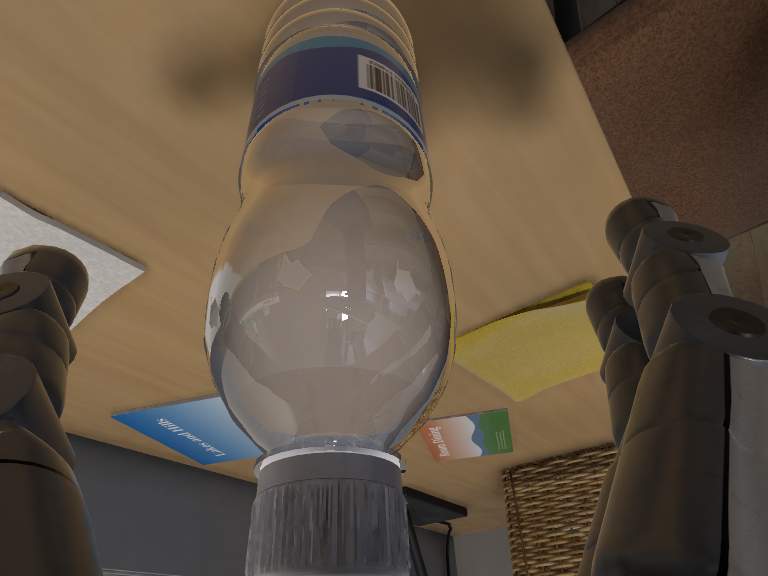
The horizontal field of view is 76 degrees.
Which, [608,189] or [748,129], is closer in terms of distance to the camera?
[608,189]

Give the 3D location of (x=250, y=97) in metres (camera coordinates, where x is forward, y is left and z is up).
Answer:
(0.233, 0.064, 0.091)

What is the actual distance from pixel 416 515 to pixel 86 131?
80.6cm

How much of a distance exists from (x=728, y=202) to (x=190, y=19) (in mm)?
759

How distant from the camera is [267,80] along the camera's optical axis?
0.16 m

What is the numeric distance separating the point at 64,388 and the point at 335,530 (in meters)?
0.06

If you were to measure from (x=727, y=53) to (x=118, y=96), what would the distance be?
0.60 metres

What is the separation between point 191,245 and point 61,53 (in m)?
0.13

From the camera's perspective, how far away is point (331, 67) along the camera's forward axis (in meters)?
0.14

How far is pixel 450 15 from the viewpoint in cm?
20.8

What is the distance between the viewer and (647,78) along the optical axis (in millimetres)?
545

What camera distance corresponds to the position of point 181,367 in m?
0.44

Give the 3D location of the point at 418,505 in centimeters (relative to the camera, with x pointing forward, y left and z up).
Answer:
(80.4, -5.7, -35.8)

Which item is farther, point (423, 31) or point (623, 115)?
point (623, 115)

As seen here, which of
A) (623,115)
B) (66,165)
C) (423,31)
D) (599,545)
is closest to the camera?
(599,545)

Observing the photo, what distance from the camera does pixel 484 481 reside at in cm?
76.6

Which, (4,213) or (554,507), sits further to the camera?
(554,507)

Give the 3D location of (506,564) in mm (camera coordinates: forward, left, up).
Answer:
(1326, -332, -750)

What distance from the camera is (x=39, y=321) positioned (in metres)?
0.10

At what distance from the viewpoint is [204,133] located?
24.8cm

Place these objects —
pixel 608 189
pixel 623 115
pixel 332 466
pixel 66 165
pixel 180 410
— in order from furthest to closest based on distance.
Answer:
pixel 623 115 > pixel 180 410 > pixel 608 189 > pixel 66 165 > pixel 332 466

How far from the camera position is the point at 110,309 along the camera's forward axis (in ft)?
1.19

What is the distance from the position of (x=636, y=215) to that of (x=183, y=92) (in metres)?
0.21
